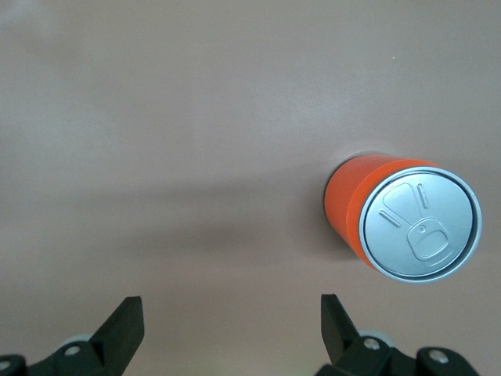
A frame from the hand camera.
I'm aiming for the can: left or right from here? right
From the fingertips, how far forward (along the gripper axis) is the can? ~25.4 cm
